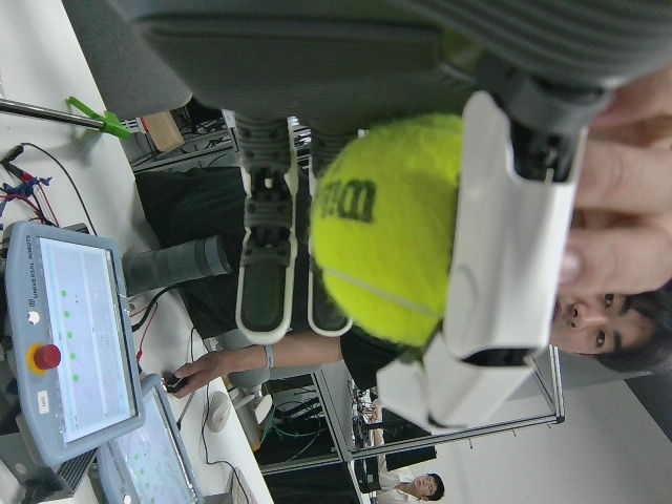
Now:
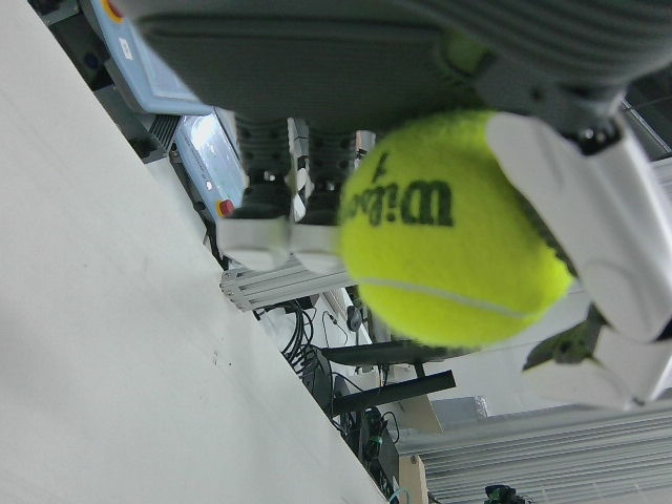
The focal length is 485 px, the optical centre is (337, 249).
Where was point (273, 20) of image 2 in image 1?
on the gripper
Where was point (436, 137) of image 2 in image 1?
moved
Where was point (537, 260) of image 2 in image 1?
moved
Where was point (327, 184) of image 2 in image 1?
moved
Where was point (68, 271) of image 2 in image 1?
out of view
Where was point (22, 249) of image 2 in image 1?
out of view
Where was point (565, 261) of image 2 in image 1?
on the gripper
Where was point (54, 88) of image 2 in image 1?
out of view
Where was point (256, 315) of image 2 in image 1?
out of view
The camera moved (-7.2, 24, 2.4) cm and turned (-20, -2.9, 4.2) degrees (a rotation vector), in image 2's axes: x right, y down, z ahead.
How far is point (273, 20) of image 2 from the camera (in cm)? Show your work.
Same point in image 1: it moves with the camera, so can't triangulate
Depth ≈ 7.9 cm
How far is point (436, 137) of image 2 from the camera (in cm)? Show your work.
Same point in image 1: it moved, so can't triangulate
Depth ≈ 10.0 cm
